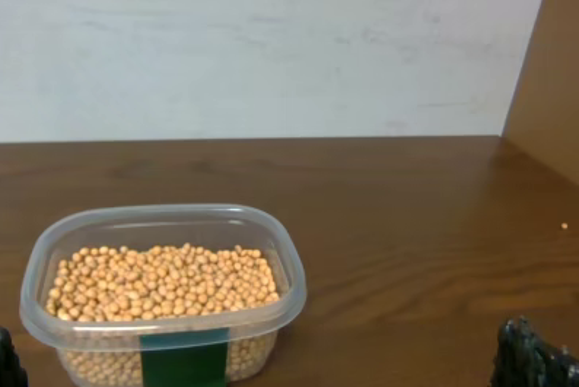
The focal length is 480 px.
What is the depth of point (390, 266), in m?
0.40
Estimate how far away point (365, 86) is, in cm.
62.0
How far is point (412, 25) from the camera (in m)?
0.59
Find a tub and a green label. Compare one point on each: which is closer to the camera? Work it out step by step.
Tub: pixel (80, 263), depth ≈ 29.3 cm
Green label: pixel (184, 364), depth ≈ 25.6 cm
Compare the depths: 25.6 < 29.3
Closer to the camera: green label
